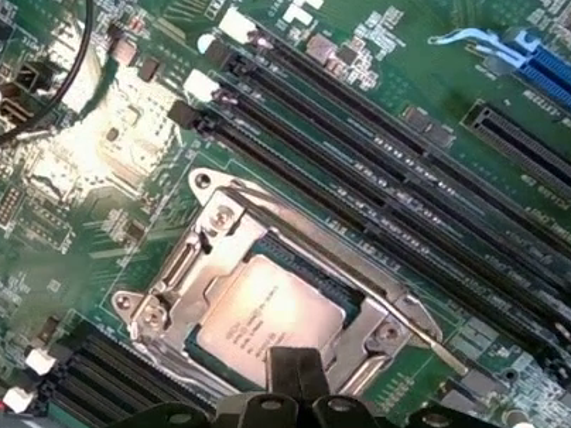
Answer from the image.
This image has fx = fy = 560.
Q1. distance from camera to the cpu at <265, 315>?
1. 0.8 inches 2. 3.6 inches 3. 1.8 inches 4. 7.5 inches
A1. 4

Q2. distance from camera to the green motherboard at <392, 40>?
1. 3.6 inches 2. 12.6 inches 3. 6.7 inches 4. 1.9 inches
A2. 3

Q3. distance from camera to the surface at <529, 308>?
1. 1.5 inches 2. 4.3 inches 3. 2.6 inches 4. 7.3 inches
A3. 4

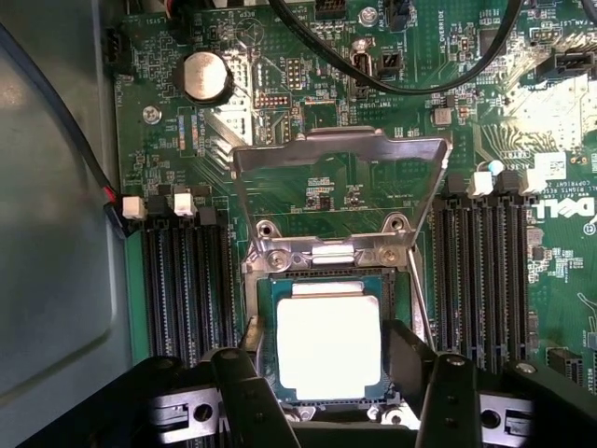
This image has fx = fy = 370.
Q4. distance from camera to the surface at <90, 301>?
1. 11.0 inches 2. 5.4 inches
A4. 2

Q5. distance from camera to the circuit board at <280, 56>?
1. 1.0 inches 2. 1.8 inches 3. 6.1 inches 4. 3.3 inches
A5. 3

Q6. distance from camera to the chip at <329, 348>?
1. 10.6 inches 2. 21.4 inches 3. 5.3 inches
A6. 3

